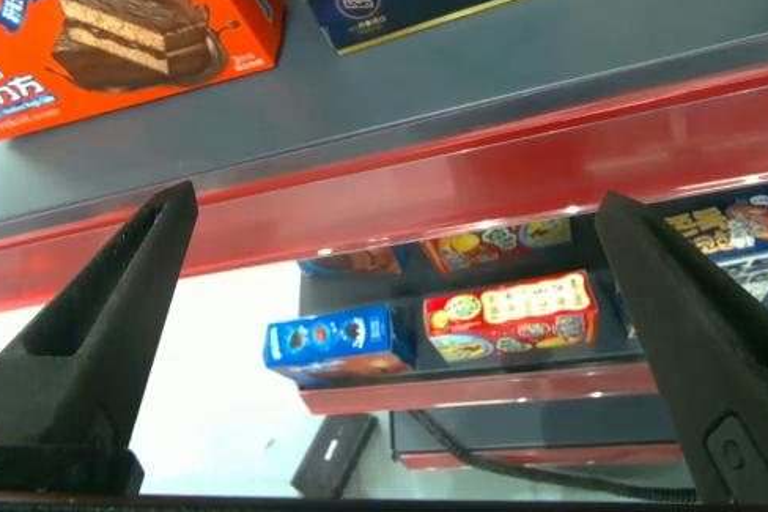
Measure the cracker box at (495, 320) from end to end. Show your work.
True size ≈ 14.9 cm
Edge pixels: (426, 332), (596, 304)
Apparent size = √((596 − 426)² + (332 − 304)²) = 172 px
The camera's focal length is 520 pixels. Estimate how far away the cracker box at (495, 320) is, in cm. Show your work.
Depth = focal length × true size ÷ apparent size = 520 × 14.9 ÷ 172 = 45.0 cm
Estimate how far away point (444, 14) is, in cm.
21.6
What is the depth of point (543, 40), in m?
0.189
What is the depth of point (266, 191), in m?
0.203
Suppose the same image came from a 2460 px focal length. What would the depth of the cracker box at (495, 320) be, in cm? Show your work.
Depth = focal length × true size ÷ apparent size = 2460 × 14.9 ÷ 172 = 213.1 cm
